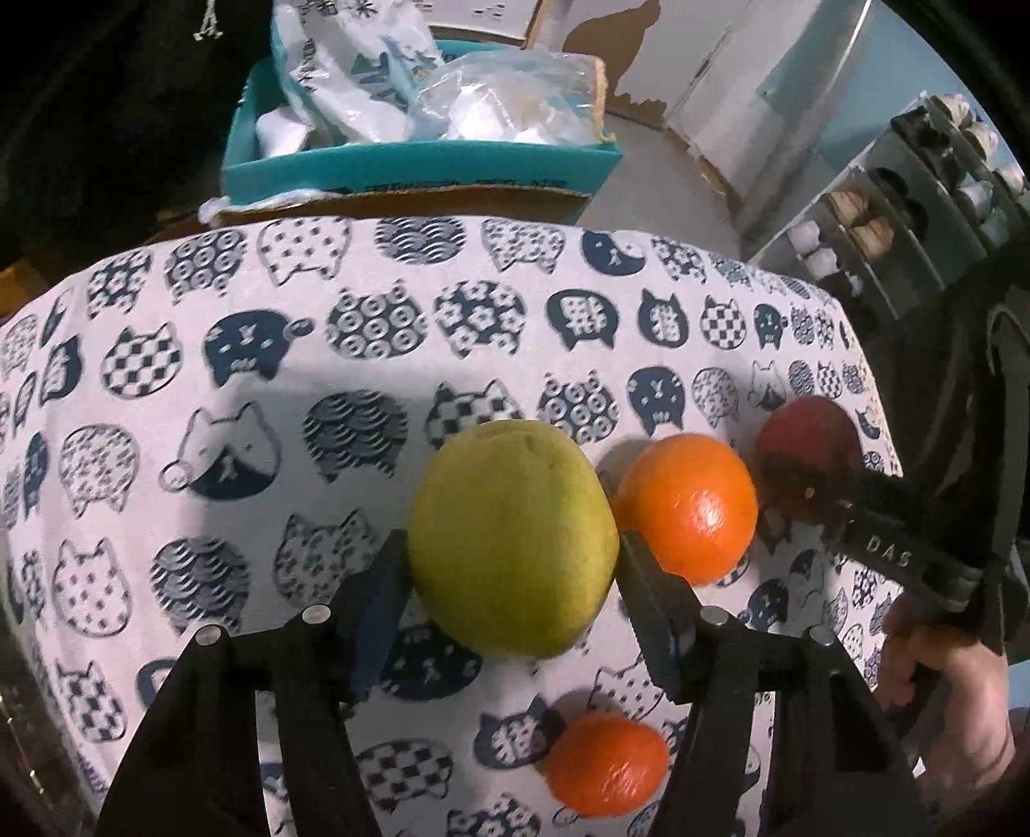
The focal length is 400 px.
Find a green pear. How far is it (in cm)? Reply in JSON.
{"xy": [512, 538], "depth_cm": 8.7}
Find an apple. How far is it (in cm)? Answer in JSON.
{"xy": [808, 432], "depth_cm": 16.2}
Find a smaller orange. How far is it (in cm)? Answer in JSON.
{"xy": [606, 763], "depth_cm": 9.6}
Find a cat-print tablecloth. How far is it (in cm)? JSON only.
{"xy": [258, 387], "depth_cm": 12.9}
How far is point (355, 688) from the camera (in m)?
0.06
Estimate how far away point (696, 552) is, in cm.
12.7
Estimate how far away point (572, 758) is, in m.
0.10
